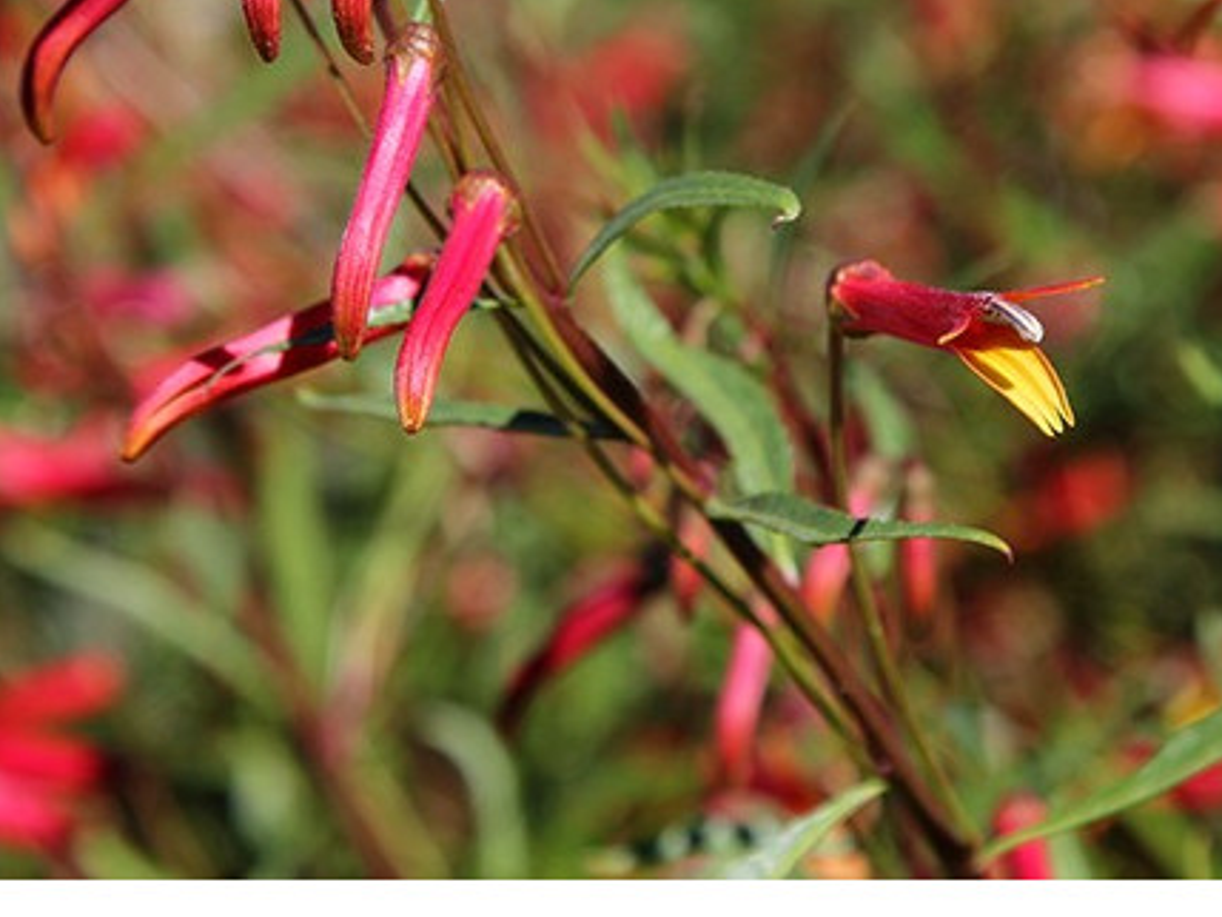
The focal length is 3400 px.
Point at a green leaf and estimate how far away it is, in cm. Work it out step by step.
Position in the image: (457, 414)
Opposite edges: (297, 397), (616, 434)
Size in pixels = sqrt((616 - 297)^2 + (434 - 397)^2) = 321 px
Actual size ≈ 3.5 cm
Distance = focal length * actual size / size in pixels = 3400 * 3.5 / 321 = 37.1 cm
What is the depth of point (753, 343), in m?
0.413
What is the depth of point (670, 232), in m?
0.418
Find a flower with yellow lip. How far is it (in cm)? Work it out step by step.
Position in the image: (961, 331)
Opposite edges: (833, 277), (1069, 400)
Size in pixels = sqrt((1069 - 833)^2 + (400 - 277)^2) = 266 px
Actual size ≈ 2.7 cm
Distance = focal length * actual size / size in pixels = 3400 * 2.7 / 266 = 34.5 cm
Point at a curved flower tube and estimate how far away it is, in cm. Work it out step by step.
Position in the image: (383, 177)
Opposite edges: (343, 354), (425, 24)
Size in pixels = sqrt((425 - 343)^2 + (354 - 24)^2) = 340 px
Actual size ≈ 3.3 cm
Distance = focal length * actual size / size in pixels = 3400 * 3.3 / 340 = 33.0 cm
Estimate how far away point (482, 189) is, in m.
0.339
